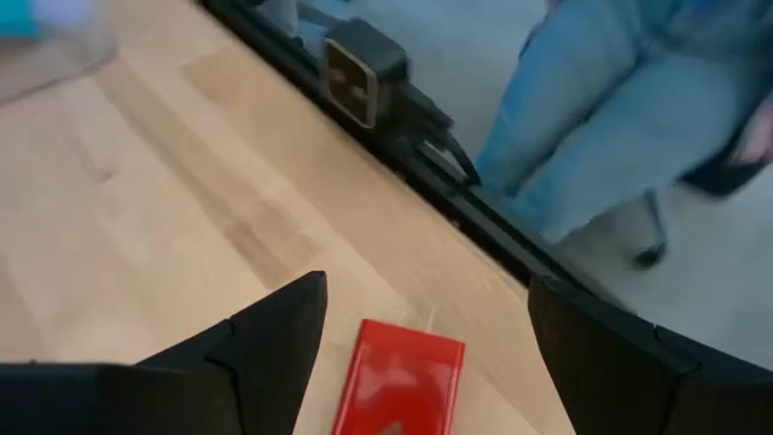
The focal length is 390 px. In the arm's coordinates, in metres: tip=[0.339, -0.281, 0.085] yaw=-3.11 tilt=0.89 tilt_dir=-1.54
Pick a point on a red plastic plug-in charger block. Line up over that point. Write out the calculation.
Red plastic plug-in charger block: pixel (399, 399)
Going straight down, the gripper lands at: (414, 344)
Error right in the image ≈ -0.007 m
Error up in the image ≈ -0.021 m
Image right, in the arm's axes = (cos(yaw), sin(yaw)) = (cos(-3.11), sin(-3.11)) = (-1.000, -0.032)
Image up, in the arm's axes = (-sin(yaw), cos(yaw)) = (0.032, -1.000)
Move = error right × image right + error up × image up = -0.007 × (-1.000, -0.032) + (-0.021) × (0.032, -1.000) = (0.006, 0.021) m
New position = tip + move = (0.339, -0.281) + (0.006, 0.021) = (0.345, -0.260) m
Distance to move = √(0.006² + 0.021²) = 0.022 m
Already lined up (within 0.02 m)? 0.022 ≥ 0.02, so no
